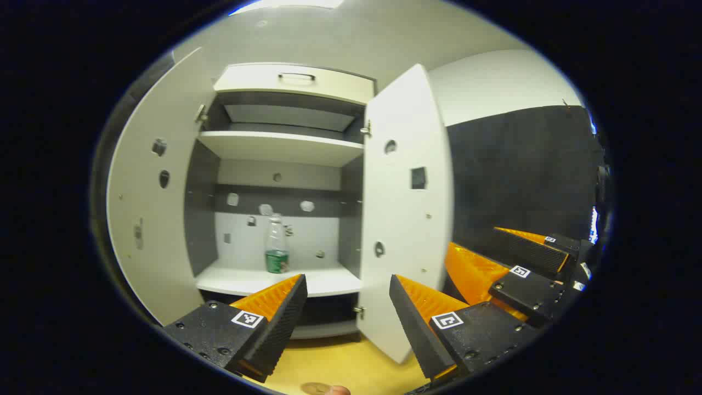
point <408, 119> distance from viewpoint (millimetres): 278
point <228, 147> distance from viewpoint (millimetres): 409
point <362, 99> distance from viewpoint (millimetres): 408
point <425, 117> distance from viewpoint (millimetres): 241
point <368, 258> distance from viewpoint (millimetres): 372
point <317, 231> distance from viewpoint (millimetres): 612
